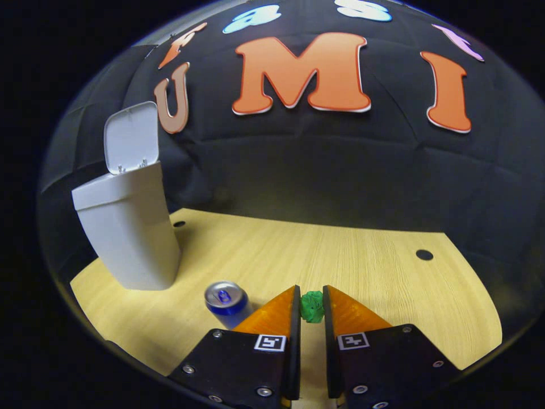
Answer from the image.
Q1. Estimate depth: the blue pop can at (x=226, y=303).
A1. Approximately 177 mm

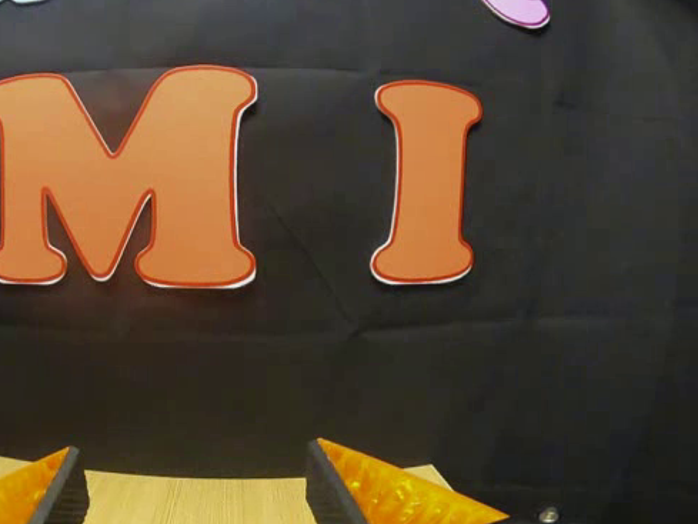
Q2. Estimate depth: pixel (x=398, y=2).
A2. Approximately 550 mm

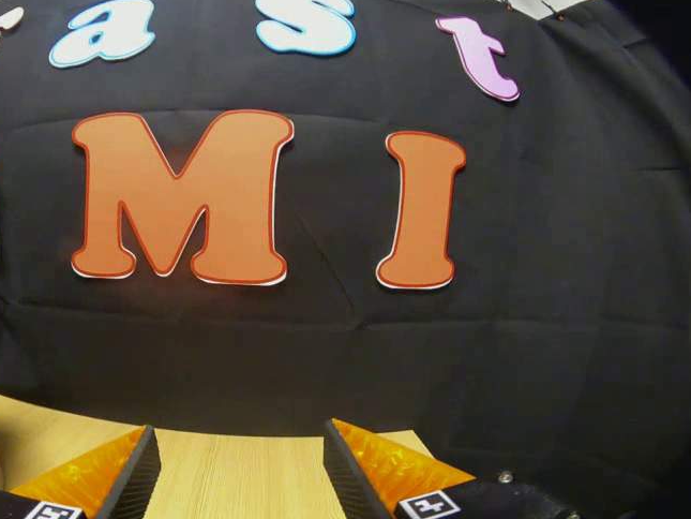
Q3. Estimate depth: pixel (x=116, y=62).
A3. Approximately 405 mm

